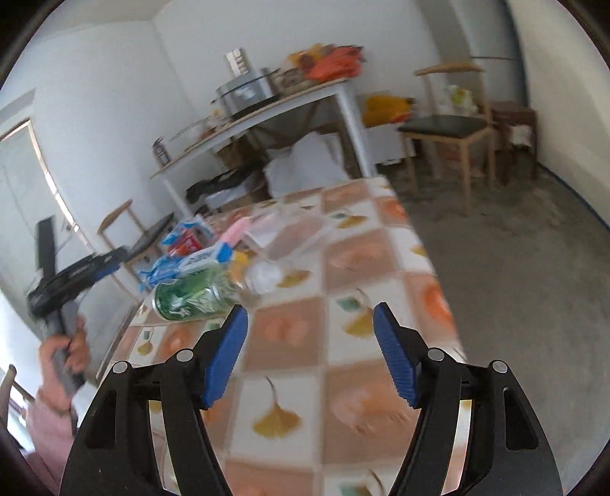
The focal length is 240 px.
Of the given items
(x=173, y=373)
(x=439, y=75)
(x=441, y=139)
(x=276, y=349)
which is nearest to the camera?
(x=173, y=373)

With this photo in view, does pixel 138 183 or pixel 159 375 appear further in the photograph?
pixel 138 183

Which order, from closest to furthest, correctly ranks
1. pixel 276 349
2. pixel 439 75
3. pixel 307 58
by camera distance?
pixel 276 349 → pixel 307 58 → pixel 439 75

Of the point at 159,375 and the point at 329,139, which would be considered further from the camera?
the point at 329,139

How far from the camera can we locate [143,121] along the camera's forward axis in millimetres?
1447

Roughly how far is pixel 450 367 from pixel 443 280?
827 millimetres

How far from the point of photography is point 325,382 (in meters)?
0.203

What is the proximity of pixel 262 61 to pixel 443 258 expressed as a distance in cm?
220.0

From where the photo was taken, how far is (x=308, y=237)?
1.327ft

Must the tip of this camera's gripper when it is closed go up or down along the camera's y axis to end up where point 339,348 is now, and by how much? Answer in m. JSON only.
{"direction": "down", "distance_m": 0.065}

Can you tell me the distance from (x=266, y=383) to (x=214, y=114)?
1610 mm

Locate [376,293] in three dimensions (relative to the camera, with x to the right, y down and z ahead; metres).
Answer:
(0.079, 0.050, 0.266)

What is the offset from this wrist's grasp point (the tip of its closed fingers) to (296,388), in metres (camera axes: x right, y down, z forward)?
(-0.014, 0.102, 0.078)

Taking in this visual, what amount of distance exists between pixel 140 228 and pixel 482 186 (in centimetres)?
233.2

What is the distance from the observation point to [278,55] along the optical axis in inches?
62.60

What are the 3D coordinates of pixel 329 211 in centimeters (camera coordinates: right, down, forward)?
(3.8, -7.5, 44.4)

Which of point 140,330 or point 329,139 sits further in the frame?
point 329,139

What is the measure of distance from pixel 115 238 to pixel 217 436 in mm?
1705

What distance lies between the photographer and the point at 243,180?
4.407 ft

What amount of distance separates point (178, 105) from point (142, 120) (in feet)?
1.645

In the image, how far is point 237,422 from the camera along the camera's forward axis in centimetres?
19.1

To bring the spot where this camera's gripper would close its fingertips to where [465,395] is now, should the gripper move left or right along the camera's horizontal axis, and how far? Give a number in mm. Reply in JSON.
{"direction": "right", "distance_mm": 54}

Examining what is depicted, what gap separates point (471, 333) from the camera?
56.0 cm

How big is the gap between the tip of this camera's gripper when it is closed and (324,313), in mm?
150

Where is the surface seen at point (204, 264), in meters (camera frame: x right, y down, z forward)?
(-0.153, 0.020, 0.322)

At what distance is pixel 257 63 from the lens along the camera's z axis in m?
1.649

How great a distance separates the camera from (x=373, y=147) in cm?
164.4
